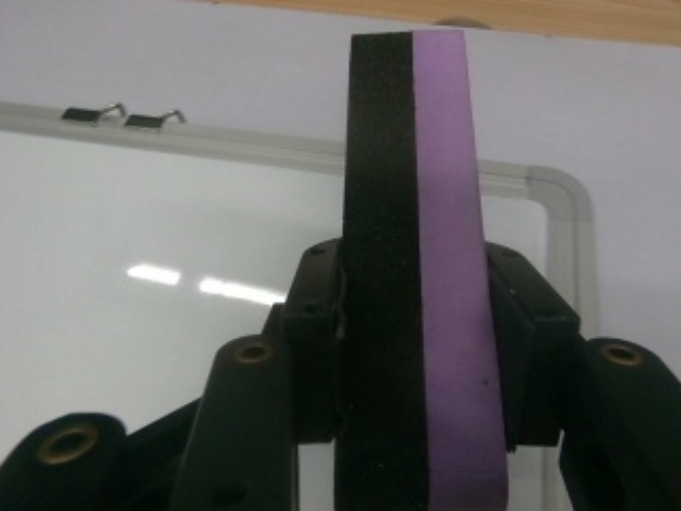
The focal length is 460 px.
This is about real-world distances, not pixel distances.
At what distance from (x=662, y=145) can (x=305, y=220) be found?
16.7 cm

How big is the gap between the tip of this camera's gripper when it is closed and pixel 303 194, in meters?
0.09

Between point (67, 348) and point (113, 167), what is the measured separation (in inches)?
3.30

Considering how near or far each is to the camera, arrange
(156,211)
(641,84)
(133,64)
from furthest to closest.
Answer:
(133,64) → (641,84) → (156,211)

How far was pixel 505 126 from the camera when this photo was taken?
0.22m

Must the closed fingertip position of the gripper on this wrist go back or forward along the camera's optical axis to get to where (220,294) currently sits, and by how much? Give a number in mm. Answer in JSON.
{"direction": "forward", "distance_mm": 65}

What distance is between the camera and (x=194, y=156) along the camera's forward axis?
21.1cm

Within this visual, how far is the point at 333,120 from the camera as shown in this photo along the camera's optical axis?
228 millimetres

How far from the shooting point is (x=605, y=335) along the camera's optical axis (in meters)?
0.17

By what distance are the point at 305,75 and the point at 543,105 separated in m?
0.12

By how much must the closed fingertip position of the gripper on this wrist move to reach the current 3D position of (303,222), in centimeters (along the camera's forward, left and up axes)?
(7.7, 2.9, 2.0)

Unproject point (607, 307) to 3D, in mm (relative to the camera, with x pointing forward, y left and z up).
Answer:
(170, -101, -20)

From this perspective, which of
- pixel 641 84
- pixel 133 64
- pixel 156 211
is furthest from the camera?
pixel 133 64

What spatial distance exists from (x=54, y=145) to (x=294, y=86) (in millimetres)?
118

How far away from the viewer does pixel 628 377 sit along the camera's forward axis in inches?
2.36

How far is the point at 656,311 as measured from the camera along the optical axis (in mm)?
167

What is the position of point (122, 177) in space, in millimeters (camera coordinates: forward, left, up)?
(209, 96, 34)

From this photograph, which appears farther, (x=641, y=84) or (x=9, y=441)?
(x=641, y=84)

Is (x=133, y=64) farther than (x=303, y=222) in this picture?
Yes

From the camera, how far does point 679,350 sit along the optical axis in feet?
0.52

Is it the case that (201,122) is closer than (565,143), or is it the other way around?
(565,143)

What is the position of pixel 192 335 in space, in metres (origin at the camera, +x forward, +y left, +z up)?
(0.170, 0.053, -0.029)

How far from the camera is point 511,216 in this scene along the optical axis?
182 millimetres

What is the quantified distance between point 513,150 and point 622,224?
5.7 centimetres

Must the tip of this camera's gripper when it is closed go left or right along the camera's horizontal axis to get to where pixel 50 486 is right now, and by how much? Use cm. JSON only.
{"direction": "left", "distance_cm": 4.5}

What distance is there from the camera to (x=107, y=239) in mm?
193
